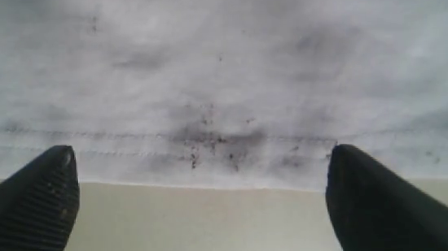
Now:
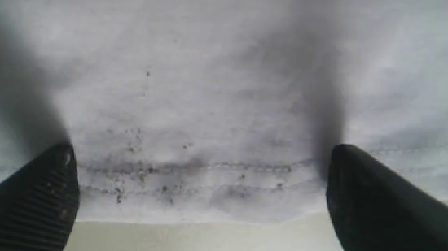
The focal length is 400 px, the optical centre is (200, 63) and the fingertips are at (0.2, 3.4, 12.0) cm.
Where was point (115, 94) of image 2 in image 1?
[193, 75]
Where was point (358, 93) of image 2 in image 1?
[394, 78]
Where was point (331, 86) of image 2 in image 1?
[371, 72]
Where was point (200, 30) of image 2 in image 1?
[264, 19]
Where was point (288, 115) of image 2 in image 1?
[336, 95]
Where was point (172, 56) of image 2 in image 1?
[240, 44]
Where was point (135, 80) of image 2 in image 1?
[210, 64]
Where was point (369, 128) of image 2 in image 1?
[403, 106]
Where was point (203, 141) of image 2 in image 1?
[264, 117]
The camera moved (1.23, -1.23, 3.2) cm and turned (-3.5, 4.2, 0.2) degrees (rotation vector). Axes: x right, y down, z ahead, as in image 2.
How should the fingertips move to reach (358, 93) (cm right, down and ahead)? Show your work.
In image 1: (394, 78)
Lens distortion: small
Without the rotation = (394, 78) rotated by (3.5, -4.2, -0.2) degrees = (359, 53)
Shift in y = 53 - 93 = -40 px
Pixels from centre = 53 - 63 = -10 px
Depth = (focal length · move down - pixels from centre · move ahead) / shift = (400 · (-1.23) - (-10) · 3.2) / (-40) = (-492 - (-32)) / (-40) = -460 / (-40) = 11.5 cm
Right of the camera = (x - centre x) · depth / focal length = (358 - 200) · 11.5 / 400 = 4.5 cm
Down from the camera = (y - centre y) · depth / focal length = (93 - 63) · 11.5 / 400 = 0.9 cm
Offset = (right, down, depth) - fingertips = (4.5, 0.9, 11.5) - (0.2, 3.4, 12.0) = (4.3, -2.5, -0.5) cm
Between the fingers? no
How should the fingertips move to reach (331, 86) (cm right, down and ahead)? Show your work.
In image 1: (371, 72)
Lens distortion: small
Without the rotation = (371, 72) rotated by (3.5, -4.2, -0.2) degrees = (337, 47)
Shift in y = 47 - 86 = -39 px
Pixels from centre = 47 - 63 = -16 px
Depth = (focal length · move down - pixels from centre · move ahead) / shift = (400 · (-1.23) - (-16) · 3.2) / (-39) = (-492 - (-51.2)) / (-39) = -440.8 / (-39) = 11.3 cm
Right of the camera = (x - centre x) · depth / focal length = (331 - 200) · 11.3 / 400 = 3.7 cm
Down from the camera = (y - centre y) · depth / focal length = (86 - 63) · 11.3 / 400 = 0.6 cm
Offset = (right, down, depth) - fingertips = (3.7, 0.6, 11.3) - (0.2, 3.4, 12.0) = (3.5, -2.8, -0.7) cm
Between the fingers? no
